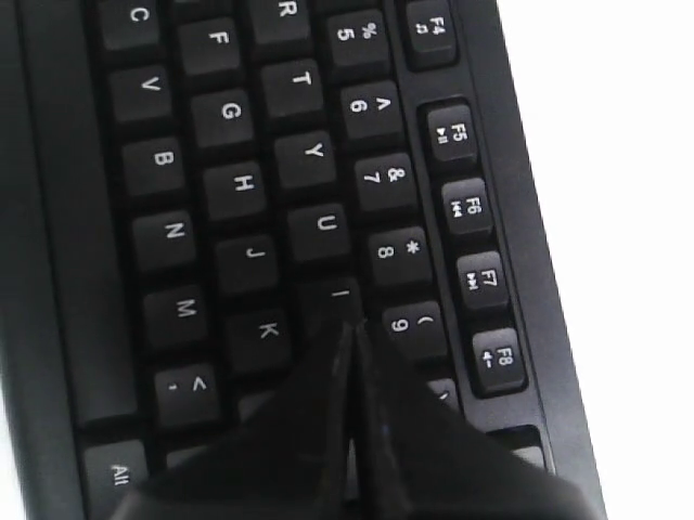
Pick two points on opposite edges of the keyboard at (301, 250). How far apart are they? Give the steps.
Real size: about 12.2 cm
Edge pixels: (51, 261), (543, 241)
Size in the image = sqrt((543 - 51)^2 + (261 - 241)^2) = 492 px
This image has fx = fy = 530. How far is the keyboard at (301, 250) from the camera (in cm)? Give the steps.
Depth = focal length * real size / size in the image = 530 * 12.2 / 492 = 13.1 cm
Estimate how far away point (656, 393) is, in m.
0.153
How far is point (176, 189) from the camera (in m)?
0.133
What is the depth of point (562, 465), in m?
0.130
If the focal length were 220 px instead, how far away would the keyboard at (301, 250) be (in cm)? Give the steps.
Depth = focal length * real size / size in the image = 220 * 12.2 / 492 = 5.5 cm
